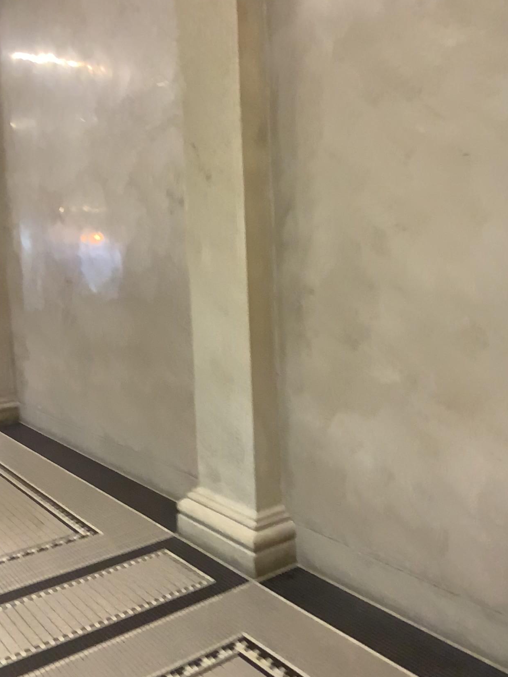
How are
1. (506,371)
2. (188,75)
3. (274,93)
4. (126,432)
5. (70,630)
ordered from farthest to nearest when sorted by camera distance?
1. (126,432)
2. (188,75)
3. (274,93)
4. (70,630)
5. (506,371)

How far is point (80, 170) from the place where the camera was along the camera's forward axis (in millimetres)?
4987

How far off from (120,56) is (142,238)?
122 cm

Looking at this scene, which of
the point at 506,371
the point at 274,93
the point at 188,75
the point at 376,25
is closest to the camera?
the point at 506,371

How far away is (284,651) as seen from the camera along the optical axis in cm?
263

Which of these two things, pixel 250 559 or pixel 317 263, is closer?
pixel 317 263

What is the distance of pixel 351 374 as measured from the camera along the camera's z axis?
294 cm

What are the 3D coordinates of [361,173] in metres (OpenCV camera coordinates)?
(0.45, -0.70, 2.76)

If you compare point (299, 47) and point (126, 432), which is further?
point (126, 432)

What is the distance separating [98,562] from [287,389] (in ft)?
4.47

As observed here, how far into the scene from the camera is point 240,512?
339 cm

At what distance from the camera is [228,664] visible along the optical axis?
2.56 metres

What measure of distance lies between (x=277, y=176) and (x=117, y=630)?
2.19 metres

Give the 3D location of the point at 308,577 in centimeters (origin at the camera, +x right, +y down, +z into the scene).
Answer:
(27, 117, 324)

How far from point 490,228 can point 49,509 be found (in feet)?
10.7

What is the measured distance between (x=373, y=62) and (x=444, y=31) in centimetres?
35

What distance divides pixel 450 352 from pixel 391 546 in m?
0.93

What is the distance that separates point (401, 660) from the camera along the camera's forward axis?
254cm

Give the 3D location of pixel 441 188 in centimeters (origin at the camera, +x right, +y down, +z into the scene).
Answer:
(70, -56, 246)

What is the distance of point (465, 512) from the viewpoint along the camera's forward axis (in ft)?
8.29

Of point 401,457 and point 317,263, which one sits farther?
point 317,263

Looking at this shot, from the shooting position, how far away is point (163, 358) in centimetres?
429

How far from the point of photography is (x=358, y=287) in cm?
286
